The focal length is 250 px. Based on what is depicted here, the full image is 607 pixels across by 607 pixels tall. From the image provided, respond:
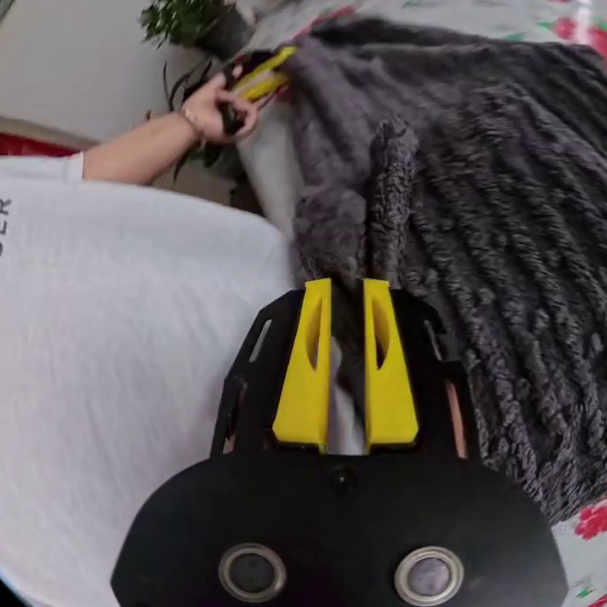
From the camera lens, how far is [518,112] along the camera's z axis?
10.5 cm

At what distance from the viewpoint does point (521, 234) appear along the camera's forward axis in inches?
4.55

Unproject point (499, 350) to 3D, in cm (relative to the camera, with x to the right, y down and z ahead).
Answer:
(11.9, 3.1, 12.2)

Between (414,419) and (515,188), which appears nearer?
(414,419)

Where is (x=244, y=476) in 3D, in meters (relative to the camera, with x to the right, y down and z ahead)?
(-0.014, 0.039, 0.049)

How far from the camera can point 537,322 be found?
0.106 meters

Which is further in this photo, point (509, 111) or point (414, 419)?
point (509, 111)

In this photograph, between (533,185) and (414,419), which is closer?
(414,419)

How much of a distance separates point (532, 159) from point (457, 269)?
10.1 centimetres

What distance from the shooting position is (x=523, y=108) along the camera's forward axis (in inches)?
3.99

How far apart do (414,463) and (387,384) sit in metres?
0.027

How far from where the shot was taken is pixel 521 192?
113 mm

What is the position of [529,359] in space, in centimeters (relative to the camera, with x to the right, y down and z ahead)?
(13.4, 3.7, 10.8)

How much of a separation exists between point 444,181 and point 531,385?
15.4 cm

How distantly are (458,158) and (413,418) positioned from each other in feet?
0.604

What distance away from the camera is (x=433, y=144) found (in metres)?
0.157

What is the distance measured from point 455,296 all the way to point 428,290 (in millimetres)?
19

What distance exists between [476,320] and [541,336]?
0.144ft

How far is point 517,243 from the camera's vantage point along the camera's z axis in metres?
0.118

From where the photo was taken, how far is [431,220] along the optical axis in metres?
0.160

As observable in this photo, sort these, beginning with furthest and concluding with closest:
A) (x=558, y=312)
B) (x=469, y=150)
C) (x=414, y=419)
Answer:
1. (x=469, y=150)
2. (x=558, y=312)
3. (x=414, y=419)

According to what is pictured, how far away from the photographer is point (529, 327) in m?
0.110

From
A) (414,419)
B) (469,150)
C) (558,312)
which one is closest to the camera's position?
(414,419)
